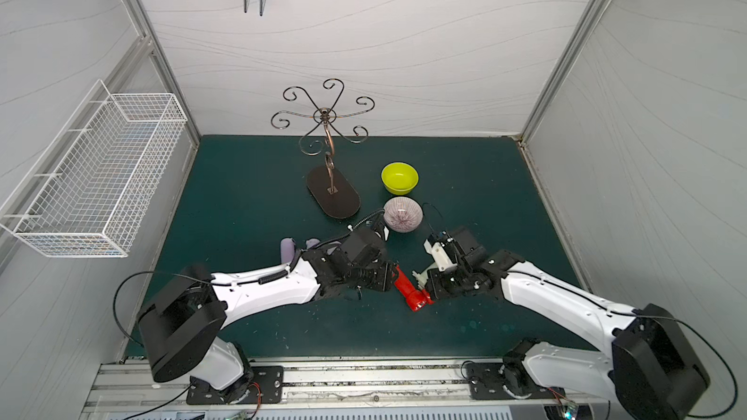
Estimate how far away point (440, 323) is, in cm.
84.9
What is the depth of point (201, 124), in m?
1.218
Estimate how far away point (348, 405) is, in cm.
72.7
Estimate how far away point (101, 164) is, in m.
0.741
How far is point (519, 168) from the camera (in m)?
1.165
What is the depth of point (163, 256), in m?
0.958
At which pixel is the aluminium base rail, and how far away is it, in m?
(482, 381), 0.750 m
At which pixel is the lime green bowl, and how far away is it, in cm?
(399, 178), 110.1 cm
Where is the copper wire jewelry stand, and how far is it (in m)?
(324, 114), 0.838 m
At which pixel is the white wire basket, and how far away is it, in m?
(89, 192), 0.697 m
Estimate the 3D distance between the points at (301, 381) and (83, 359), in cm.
45.7
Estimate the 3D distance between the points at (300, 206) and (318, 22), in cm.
53.1
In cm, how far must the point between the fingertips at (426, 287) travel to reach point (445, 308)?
7.0
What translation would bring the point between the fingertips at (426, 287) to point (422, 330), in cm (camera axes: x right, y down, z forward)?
-1.4, 9.4, -3.0
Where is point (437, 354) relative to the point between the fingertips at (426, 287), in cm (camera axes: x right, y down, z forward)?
1.2, 13.6, -5.9
